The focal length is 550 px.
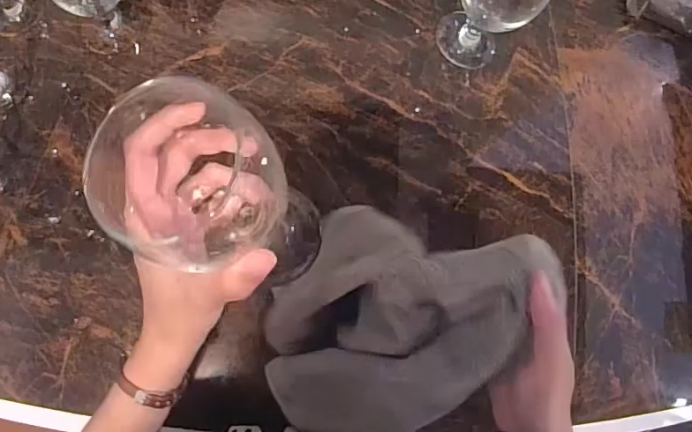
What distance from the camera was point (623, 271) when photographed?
0.52 metres

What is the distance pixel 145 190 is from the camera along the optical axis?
255 millimetres

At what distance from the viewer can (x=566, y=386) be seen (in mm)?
262

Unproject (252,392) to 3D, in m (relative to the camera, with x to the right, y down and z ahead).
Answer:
(-0.074, 0.149, 0.436)

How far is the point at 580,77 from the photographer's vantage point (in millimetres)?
547

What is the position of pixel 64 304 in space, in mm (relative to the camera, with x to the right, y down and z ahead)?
(-241, 81, 426)

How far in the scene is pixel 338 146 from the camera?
492 mm

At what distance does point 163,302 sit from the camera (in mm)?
266

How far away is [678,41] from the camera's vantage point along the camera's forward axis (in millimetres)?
585

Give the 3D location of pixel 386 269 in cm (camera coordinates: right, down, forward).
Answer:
(2.0, 2.6, 26.6)

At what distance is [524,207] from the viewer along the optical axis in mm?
510

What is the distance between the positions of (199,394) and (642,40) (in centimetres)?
62.7

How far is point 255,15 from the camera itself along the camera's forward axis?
502 millimetres
